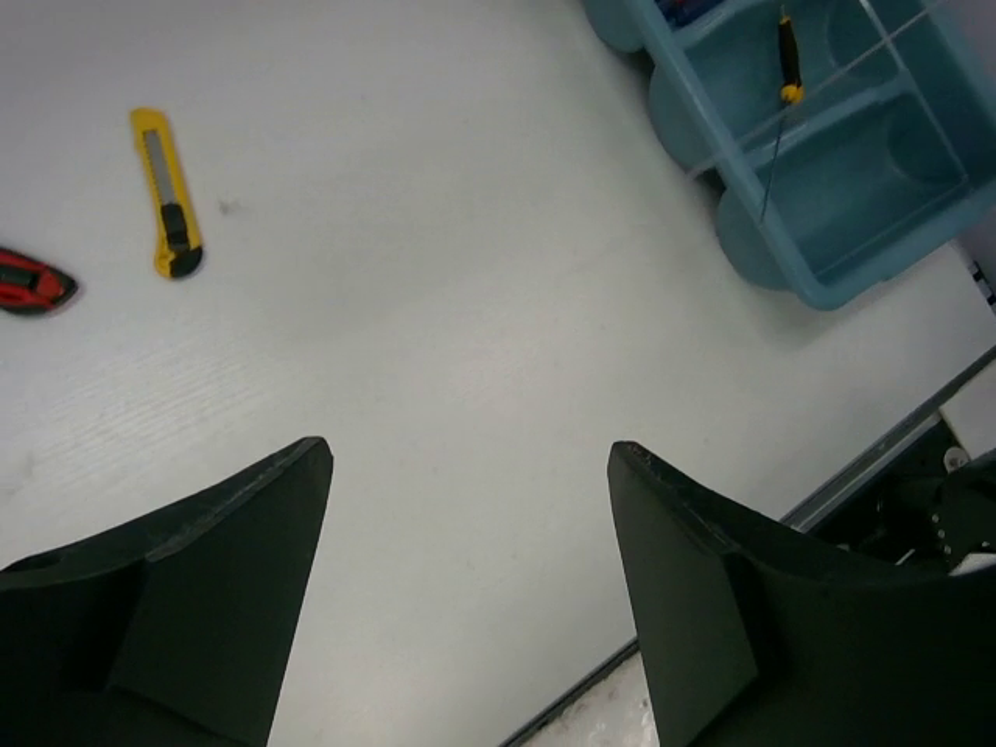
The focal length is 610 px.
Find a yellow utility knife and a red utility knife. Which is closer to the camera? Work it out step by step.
Yellow utility knife: at (164, 192), depth: about 43.0 cm
Red utility knife: at (28, 285), depth: about 38.8 cm
Compare the depths: 38.8 < 43.0
Answer: red utility knife
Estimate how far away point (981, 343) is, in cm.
61.5
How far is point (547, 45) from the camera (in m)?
0.538
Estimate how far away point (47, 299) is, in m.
0.392
